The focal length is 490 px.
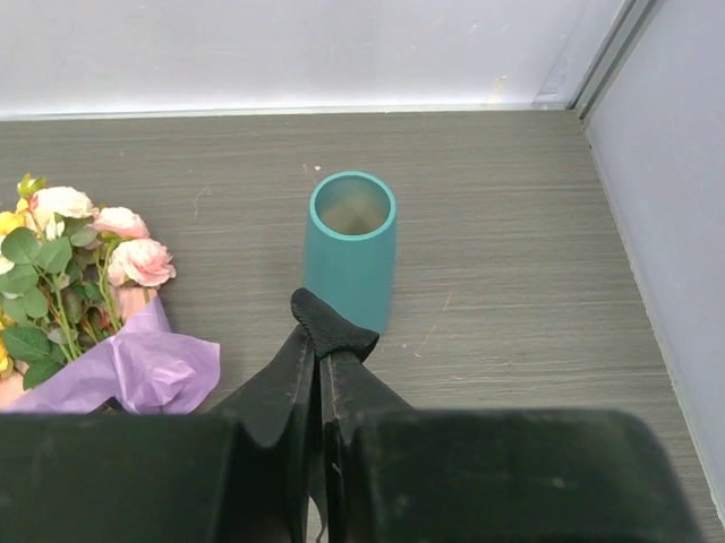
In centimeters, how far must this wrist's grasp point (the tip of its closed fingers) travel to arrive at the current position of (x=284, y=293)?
45.0

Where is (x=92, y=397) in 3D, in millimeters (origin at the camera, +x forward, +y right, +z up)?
(446, -258, -121)

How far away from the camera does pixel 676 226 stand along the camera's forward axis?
59.2cm

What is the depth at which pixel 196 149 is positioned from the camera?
69.3 centimetres

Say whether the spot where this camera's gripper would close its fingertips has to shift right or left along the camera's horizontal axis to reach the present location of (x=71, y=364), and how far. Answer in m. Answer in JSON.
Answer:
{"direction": "left", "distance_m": 0.266}

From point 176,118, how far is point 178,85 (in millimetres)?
48

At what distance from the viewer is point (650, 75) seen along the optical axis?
0.632 meters

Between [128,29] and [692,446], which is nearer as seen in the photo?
[692,446]

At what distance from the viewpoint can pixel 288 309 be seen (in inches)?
22.85

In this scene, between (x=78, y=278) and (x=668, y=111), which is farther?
(x=668, y=111)

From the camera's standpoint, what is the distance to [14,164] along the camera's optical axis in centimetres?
66.3

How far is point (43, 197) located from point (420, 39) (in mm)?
511

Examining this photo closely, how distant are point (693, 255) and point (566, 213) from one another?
15.4cm

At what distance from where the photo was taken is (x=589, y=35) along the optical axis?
683mm

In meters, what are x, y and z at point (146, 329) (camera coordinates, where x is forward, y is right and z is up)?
(0.486, -0.222, -0.060)

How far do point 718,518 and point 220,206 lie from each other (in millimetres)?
650

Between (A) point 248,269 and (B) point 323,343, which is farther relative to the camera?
(A) point 248,269

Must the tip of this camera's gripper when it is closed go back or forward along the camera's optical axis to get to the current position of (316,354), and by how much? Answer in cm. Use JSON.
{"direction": "back", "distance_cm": 2.9}

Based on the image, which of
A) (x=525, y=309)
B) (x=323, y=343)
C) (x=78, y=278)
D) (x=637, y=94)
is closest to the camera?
(x=323, y=343)

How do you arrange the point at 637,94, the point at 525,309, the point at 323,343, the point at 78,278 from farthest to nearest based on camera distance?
the point at 637,94 > the point at 525,309 > the point at 78,278 > the point at 323,343

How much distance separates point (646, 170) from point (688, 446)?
1.080ft

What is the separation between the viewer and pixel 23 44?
626mm

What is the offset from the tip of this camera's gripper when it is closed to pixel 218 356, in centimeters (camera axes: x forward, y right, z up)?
(29.6, -12.0, -5.9)

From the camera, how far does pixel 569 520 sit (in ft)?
0.099

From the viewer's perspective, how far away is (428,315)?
23.16 inches

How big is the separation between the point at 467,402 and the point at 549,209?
295mm

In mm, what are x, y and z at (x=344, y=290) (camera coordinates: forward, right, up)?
(416, -16, -16)
